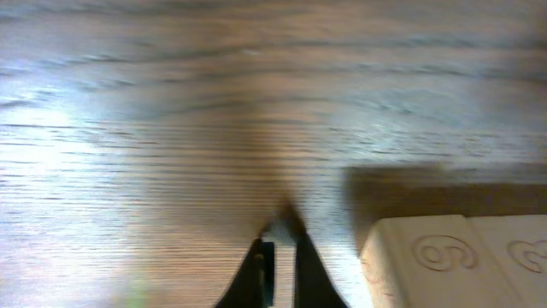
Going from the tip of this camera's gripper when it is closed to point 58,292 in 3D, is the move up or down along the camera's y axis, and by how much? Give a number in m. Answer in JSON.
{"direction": "down", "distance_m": 0.025}

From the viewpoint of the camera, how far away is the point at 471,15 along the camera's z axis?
49mm

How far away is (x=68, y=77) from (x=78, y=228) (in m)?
0.055

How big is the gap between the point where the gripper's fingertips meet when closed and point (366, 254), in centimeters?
3.4

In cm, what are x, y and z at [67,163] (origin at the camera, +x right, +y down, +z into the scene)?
(-5.2, 0.2, 6.9)

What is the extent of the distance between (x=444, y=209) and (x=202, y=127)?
0.259 ft

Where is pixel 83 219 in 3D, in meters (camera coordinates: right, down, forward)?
(-0.058, 0.020, 0.084)

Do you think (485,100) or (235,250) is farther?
(235,250)

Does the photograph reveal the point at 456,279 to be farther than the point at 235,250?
No

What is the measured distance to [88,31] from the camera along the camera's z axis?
48 mm

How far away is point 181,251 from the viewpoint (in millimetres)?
99

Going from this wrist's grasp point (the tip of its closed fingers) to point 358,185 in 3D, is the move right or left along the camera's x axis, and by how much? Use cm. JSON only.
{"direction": "right", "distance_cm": 2.5}

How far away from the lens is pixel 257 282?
2.73 inches

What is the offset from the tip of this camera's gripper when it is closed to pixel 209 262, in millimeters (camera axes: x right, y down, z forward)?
(-23, 7, 10)

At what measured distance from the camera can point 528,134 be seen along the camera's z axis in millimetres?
68

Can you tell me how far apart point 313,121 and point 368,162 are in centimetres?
2.1

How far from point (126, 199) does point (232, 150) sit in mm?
37

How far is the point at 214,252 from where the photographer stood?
0.330 feet

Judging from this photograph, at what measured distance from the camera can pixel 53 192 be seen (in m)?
0.076

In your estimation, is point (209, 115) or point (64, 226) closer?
point (209, 115)

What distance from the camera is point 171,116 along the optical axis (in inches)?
2.39

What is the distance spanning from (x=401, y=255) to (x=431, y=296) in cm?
1.3

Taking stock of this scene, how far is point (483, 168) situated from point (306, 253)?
5.5 centimetres

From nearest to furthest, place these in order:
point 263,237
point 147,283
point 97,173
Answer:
point 97,173 < point 263,237 < point 147,283

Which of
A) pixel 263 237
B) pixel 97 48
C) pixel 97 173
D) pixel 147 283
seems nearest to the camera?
pixel 97 48

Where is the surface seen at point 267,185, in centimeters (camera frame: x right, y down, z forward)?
(-0.2, 0.8, 7.7)

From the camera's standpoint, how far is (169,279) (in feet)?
0.372
